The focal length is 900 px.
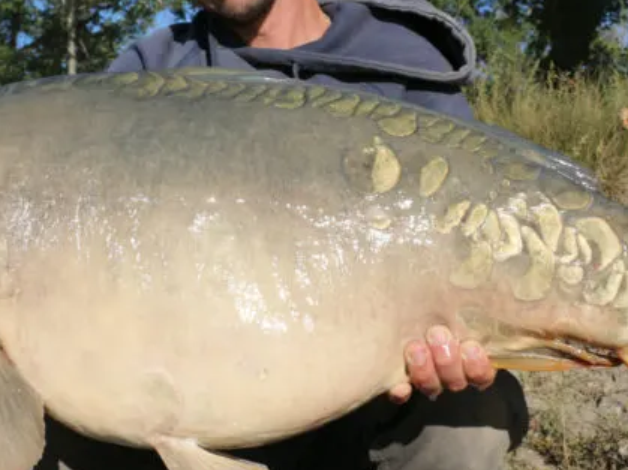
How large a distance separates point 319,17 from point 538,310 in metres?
1.17

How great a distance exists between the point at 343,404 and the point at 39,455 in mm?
477

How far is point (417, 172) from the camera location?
145 cm

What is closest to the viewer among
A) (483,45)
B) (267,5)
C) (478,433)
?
(478,433)

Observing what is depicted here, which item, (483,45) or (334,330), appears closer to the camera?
(334,330)

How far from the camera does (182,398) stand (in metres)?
1.36

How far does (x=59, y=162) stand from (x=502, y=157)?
28.5 inches

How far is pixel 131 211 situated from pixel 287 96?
33cm

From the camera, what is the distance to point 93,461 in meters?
1.78

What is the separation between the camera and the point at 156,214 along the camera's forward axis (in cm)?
141

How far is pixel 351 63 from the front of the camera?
1.99 m

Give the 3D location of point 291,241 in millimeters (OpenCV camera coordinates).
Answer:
(-35, 10, 1407)

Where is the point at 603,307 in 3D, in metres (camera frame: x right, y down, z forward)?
(0.45, 0.11, 1.40)

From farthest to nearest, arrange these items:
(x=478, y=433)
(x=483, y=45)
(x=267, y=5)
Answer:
1. (x=483, y=45)
2. (x=267, y=5)
3. (x=478, y=433)

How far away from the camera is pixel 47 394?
1405 millimetres

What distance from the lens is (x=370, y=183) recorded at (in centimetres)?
144

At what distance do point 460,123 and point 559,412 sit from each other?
156cm

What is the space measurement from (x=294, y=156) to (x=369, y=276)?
9.0 inches

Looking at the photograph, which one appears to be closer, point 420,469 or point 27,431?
point 27,431

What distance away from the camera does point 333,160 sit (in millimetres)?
1455

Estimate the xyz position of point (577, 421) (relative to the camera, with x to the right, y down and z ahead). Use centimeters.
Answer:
(81, 57, 282)

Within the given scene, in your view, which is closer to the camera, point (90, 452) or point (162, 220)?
point (162, 220)

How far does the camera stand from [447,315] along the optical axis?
1.43m
